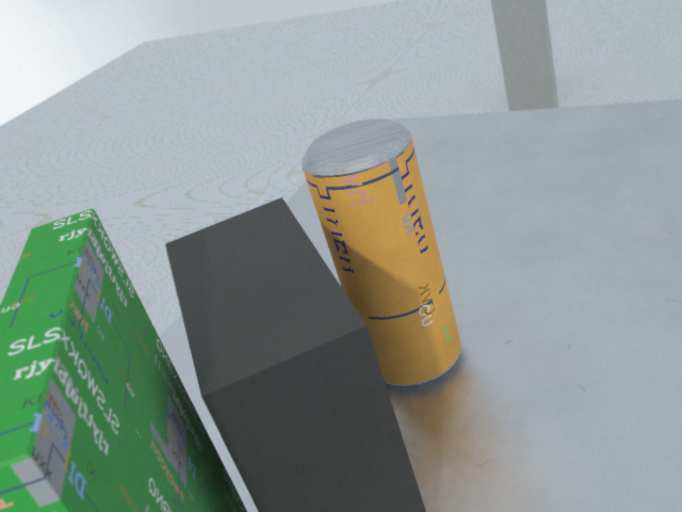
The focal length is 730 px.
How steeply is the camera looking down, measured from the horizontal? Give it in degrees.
30
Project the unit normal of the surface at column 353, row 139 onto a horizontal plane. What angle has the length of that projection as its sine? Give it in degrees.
0
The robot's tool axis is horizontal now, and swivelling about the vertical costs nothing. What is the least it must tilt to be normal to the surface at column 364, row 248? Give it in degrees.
0
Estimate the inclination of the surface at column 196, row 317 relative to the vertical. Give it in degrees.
90
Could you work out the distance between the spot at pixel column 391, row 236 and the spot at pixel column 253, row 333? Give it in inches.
4.1
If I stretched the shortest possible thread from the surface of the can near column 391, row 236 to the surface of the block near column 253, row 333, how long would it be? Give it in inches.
0.5
